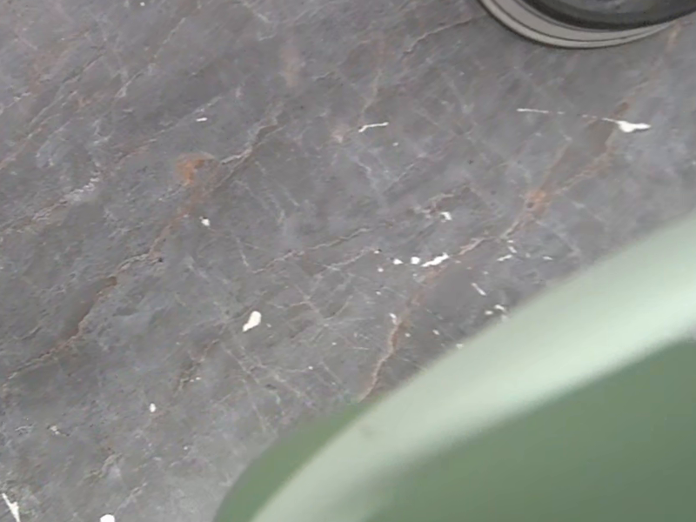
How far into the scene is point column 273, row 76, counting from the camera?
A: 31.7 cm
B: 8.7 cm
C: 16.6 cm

A

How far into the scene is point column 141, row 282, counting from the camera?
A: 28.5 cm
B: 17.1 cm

A

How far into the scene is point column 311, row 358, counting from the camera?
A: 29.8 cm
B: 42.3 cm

A

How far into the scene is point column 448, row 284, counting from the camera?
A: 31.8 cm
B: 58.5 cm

A

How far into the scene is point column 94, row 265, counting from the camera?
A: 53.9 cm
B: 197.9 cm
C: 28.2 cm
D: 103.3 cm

C

